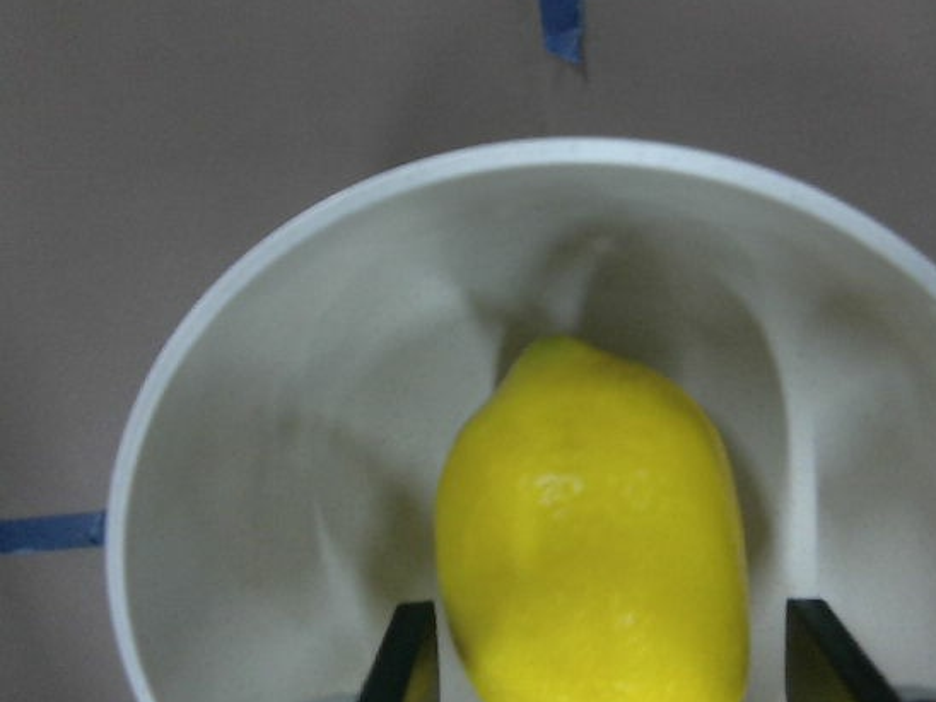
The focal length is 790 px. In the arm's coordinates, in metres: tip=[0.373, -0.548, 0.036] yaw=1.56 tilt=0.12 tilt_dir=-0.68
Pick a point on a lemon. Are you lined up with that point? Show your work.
Lemon: at (590, 555)
Where the gripper would land: (608, 636)
Error right in the image ≈ -0.002 m
Error up in the image ≈ 0.027 m
Image right, in the arm's axes = (cos(yaw), sin(yaw)) = (cos(1.56), sin(1.56)) = (0.011, 1.000)
Image up, in the arm's axes = (-sin(yaw), cos(yaw)) = (-1.000, 0.011)
Move = error right · image right + error up · image up = -0.002 · (0.011, 1.000) + 0.027 · (-1.000, 0.011) = (-0.027, -0.002) m
Goal = tip + move = (0.373, -0.548) + (-0.027, -0.002) = (0.346, -0.550) m
Length of the move = √((-0.027)² + (-0.002)²) = 0.027 m
Lined up (within 0.02 m)? 0.027 ≥ 0.02, so no
